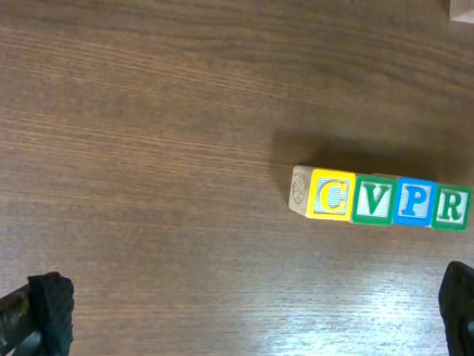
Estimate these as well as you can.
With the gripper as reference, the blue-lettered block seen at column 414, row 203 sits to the right.
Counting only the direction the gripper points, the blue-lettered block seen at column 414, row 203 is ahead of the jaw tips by 12 centimeters.
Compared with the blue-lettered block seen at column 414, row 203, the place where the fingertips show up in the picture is lower.
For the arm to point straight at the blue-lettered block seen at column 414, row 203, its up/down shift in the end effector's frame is 5 centimeters down.
